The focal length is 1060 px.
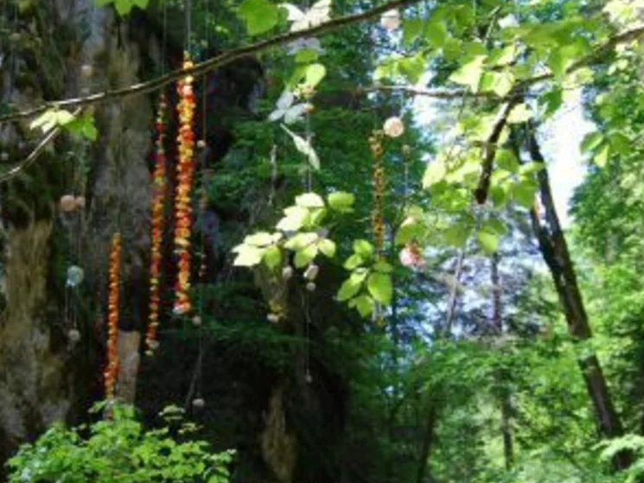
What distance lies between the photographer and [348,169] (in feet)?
40.4

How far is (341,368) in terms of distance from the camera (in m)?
15.3

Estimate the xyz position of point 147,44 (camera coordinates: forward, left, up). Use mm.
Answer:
(13591, 2251, 2534)

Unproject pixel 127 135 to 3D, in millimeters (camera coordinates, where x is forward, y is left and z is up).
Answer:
(13160, 2429, 1325)

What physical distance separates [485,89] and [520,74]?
0.08 m

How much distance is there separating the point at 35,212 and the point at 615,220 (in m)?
10.3

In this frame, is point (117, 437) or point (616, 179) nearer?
point (117, 437)

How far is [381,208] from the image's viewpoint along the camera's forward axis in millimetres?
4334

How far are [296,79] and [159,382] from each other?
10740mm

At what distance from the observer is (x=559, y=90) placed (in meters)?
2.21

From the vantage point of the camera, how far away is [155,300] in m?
8.44

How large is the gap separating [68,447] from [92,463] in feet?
0.89

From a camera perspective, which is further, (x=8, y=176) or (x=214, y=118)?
(x=214, y=118)

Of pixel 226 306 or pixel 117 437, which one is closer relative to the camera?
pixel 117 437

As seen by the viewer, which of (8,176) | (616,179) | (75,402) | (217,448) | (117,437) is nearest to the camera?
(8,176)

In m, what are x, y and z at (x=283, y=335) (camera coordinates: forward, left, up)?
(12.64, 0.47, -1.12)

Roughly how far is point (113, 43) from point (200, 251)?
267cm

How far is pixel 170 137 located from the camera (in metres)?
14.2

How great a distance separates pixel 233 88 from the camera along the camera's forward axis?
15719 mm

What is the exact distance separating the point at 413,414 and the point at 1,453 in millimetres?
11336

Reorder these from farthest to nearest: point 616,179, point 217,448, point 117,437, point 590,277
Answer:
point 590,277
point 616,179
point 217,448
point 117,437

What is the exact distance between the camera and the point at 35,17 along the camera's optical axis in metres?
10.1

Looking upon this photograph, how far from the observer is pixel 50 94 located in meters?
9.87
